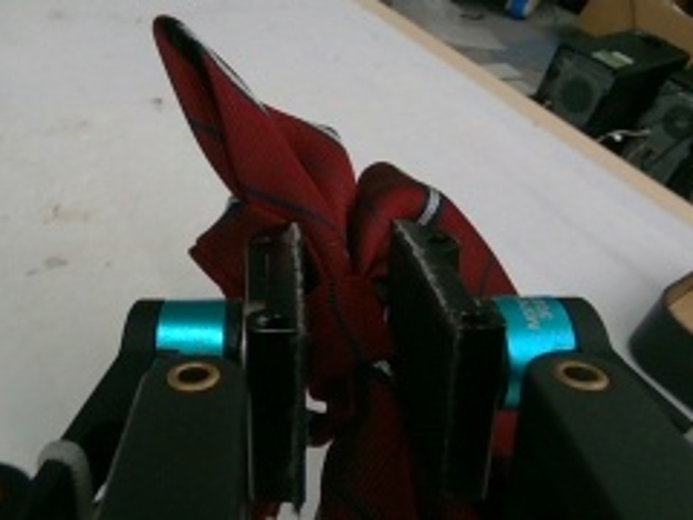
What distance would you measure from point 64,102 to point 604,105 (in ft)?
4.780

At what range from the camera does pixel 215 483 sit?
0.052 metres

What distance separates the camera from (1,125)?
0.305 m

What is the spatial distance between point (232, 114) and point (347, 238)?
0.033 meters

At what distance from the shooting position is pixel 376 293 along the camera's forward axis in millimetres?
112

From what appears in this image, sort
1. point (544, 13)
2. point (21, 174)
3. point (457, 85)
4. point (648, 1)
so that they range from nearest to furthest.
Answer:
point (21, 174) < point (457, 85) < point (648, 1) < point (544, 13)

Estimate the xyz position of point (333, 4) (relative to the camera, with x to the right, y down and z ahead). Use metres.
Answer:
(-0.012, -0.224, 0.547)

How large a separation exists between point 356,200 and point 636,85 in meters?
1.637

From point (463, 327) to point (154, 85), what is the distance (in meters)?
0.341

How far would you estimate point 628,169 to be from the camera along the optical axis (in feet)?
1.427

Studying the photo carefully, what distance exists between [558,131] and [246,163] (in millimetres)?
380

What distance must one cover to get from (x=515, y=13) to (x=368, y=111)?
2.711 meters

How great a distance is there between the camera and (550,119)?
466 mm

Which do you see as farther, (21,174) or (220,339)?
(21,174)

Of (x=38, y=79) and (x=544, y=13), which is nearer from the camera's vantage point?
(x=38, y=79)

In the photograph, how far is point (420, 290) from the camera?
0.091 metres

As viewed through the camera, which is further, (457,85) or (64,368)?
(457,85)

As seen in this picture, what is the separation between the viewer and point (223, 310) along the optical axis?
8.4cm

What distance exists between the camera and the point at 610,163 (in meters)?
0.437

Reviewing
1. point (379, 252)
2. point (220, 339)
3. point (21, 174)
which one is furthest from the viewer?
point (21, 174)

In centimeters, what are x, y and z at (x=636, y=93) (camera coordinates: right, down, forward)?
(69.9, -40.4, 159.2)

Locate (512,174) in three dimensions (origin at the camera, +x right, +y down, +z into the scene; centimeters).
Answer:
(9.9, -5.2, 39.2)

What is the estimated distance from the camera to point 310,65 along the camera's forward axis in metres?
0.443
